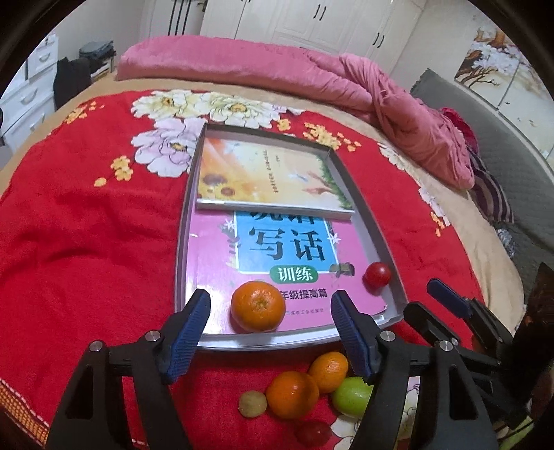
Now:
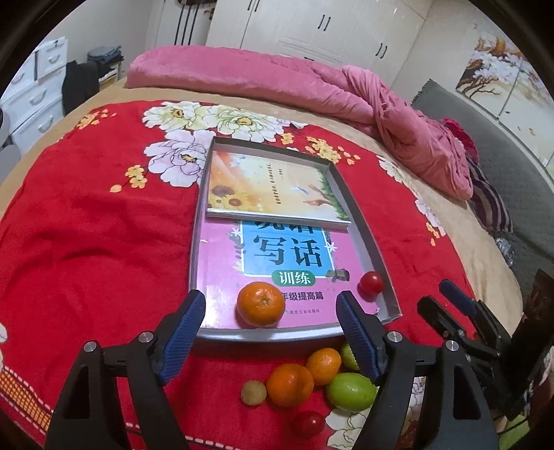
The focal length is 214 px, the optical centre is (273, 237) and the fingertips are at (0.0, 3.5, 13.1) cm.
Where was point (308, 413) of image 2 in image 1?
[313, 422]
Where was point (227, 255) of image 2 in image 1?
[219, 250]
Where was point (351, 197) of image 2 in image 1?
[353, 185]
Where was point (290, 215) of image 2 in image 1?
[288, 204]
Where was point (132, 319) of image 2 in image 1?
[118, 323]
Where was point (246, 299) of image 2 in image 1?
[241, 302]
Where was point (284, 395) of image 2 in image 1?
[286, 405]
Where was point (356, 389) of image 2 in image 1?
[364, 395]
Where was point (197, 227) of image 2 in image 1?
[187, 220]
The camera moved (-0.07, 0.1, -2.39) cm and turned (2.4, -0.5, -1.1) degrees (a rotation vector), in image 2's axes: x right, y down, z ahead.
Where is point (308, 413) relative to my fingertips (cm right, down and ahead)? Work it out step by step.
Same point in image 1: (313, 422)
Lens distortion: too large to triangulate
Depth by eye ≈ 14.2 cm
Right of the camera ≈ 3.2 cm
Down from the camera ≈ 15.9 cm
Offset = (right, down, depth) − fingertips = (3.2, 15.9, 14.2) − (0.0, 3.5, 13.1) = (3.2, 12.4, 1.1) cm
Between the fingers? no
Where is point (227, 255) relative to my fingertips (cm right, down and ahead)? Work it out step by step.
Same point in image 1: (219, 250)
Lens distortion: small
Without the rotation = (219, 250) rotated by (-2.4, 0.5, 1.1) degrees = (220, 258)
Parallax in x = 220 − 227 = -7 px, too small to triangulate
Depth by eye ≈ 22.5 cm
Right of the camera = (x − centre x) × depth ÷ focal length = (227 − 273) × 22.5 ÷ 214 = -4.8 cm
Down from the camera = (y − centre y) × depth ÷ focal length = (255 − 237) × 22.5 ÷ 214 = 1.9 cm
Offset = (right, down, depth) − fingertips = (-4.8, 1.9, 22.5) − (0.0, 3.5, 13.1) = (-4.8, -1.6, 9.4) cm
Between the fingers? no
